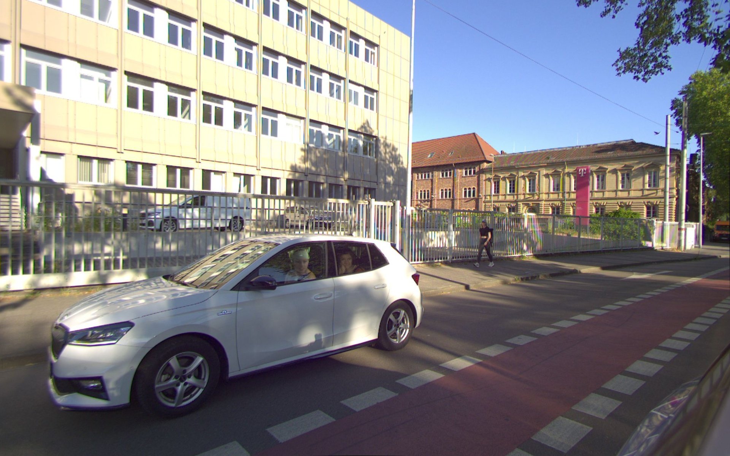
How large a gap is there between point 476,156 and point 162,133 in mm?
49520

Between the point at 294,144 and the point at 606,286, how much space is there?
26.5 metres

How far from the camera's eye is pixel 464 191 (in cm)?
6391

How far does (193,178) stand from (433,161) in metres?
49.2

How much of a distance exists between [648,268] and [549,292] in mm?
9092

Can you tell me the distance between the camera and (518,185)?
188ft

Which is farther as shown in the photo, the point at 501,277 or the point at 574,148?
the point at 574,148

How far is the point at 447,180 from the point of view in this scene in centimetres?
6607

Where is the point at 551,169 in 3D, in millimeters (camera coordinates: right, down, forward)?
(27363, -7481, 53825)

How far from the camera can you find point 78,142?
844 inches

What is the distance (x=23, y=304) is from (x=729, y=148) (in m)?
61.7

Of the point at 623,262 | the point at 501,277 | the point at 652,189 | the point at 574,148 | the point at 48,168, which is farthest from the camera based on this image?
the point at 574,148

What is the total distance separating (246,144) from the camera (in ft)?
94.8

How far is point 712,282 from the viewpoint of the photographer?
34.3 ft

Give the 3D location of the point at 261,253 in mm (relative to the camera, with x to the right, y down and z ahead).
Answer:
(-990, 289, 3776)

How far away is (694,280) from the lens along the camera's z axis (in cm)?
1099

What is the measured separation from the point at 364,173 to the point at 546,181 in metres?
31.3

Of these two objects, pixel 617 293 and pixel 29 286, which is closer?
pixel 29 286

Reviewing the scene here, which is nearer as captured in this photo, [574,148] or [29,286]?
[29,286]

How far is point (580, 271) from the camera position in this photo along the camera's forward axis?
13.5m

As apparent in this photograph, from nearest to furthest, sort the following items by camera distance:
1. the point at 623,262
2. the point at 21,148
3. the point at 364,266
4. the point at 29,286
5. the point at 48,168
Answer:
1. the point at 364,266
2. the point at 29,286
3. the point at 623,262
4. the point at 21,148
5. the point at 48,168

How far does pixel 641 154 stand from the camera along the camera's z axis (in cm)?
4656

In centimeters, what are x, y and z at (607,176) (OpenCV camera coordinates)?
(3233, -587, 4925)
